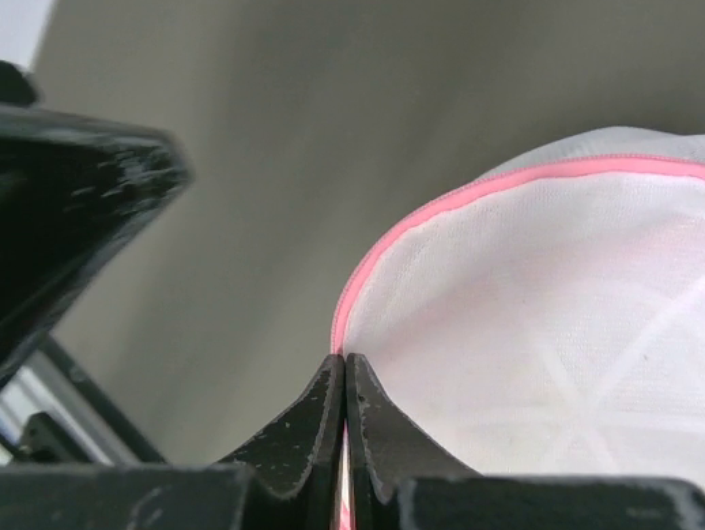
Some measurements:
Query: How far off is the spot at (460, 89) from whoever took this picture? (in millimetres)
Result: 252
Query: For this image, determine the depth of the spot at (212, 41). (in millimetres)
Result: 313
Query: Out of the spot at (149, 451) and the spot at (370, 57), which one is the farther away?
Result: spot at (149, 451)
Query: Is the spot at (79, 451) less than 900 mm out from the lens?
Result: yes
Query: Give the depth of the spot at (557, 229) relative to the camera. (in millimetres)
Result: 186
Query: How much distance separates the camera from the spot at (233, 96)? (in millimetres)
Result: 308
